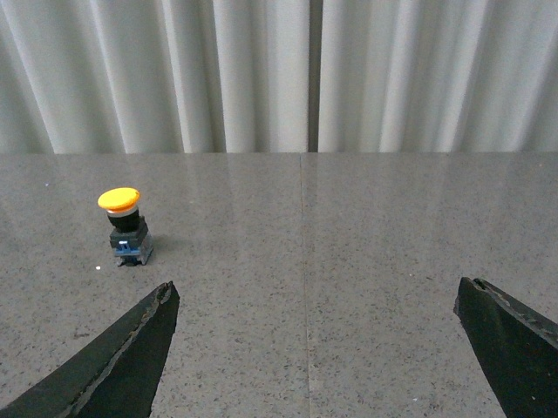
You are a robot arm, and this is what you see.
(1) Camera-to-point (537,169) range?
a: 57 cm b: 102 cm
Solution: a
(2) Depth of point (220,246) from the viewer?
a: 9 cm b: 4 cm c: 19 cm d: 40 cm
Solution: d
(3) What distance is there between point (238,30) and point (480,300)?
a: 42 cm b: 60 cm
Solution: b
